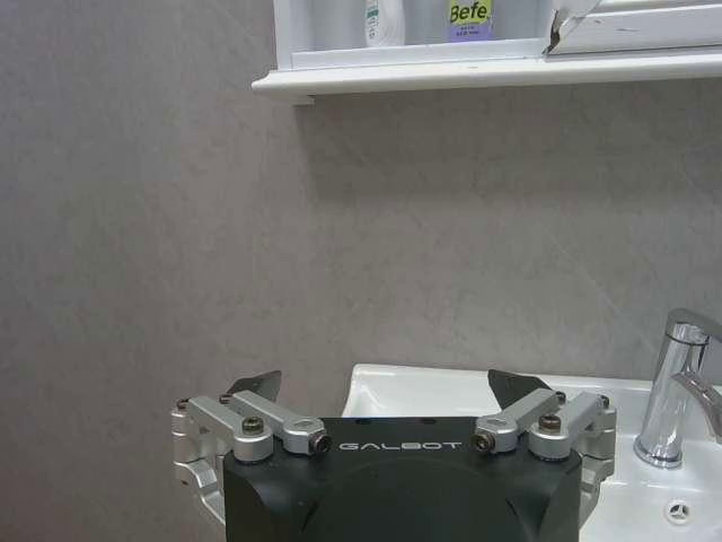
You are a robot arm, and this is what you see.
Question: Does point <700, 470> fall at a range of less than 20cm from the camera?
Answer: no

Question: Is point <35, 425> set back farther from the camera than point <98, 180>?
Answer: yes

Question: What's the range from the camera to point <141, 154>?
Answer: 63.1cm from the camera.

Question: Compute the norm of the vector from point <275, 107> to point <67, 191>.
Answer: Roughly 36.2cm in a straight line.

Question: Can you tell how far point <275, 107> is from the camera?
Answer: It's roughly 57.9cm from the lens.

